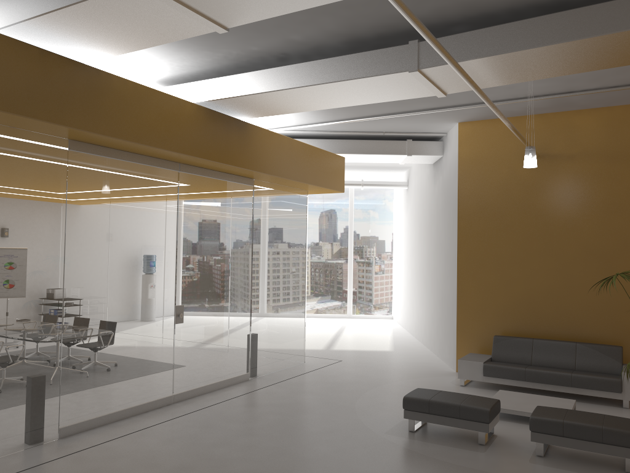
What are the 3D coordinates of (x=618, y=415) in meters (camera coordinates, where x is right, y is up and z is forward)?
(4.01, -2.37, 7.23)

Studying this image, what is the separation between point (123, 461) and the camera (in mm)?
5334

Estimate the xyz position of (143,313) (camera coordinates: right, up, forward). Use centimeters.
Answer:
(-220, -98, 697)

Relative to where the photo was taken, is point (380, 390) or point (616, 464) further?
point (380, 390)

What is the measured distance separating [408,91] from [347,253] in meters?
11.7

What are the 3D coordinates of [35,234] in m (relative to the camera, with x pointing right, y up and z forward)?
(-2.92, 0.02, 5.70)

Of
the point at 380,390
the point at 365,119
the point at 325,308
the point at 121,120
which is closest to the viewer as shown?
the point at 121,120

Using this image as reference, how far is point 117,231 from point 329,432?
11.4 feet

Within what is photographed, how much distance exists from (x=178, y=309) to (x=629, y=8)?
242 inches

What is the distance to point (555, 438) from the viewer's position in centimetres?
557

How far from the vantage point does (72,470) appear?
5087 millimetres

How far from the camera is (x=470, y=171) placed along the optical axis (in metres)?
9.78

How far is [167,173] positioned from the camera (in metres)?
7.34

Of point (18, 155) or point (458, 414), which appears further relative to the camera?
point (458, 414)

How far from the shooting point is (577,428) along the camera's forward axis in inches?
215

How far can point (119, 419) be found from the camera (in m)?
6.63

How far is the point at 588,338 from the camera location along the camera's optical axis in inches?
344

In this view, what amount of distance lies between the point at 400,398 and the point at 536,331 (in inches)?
113

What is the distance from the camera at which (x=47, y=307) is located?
229 inches

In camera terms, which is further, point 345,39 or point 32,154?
point 345,39

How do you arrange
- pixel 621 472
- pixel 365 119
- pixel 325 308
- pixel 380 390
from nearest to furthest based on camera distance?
pixel 621 472, pixel 380 390, pixel 365 119, pixel 325 308

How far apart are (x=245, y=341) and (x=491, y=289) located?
4.33 metres

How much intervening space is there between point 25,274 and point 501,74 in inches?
214
